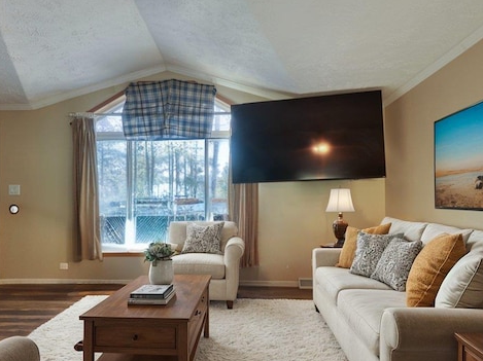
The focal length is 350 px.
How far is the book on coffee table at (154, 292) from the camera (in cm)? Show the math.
Endpoints: (131, 292), (171, 291)
Physical size ≈ 24.1 cm
Size in pixels = √((171 − 131)² + (292 − 291)²) = 40 px
Depth = focal length × physical size / size in pixels = 350 × 24.1 / 40 = 210.9 cm
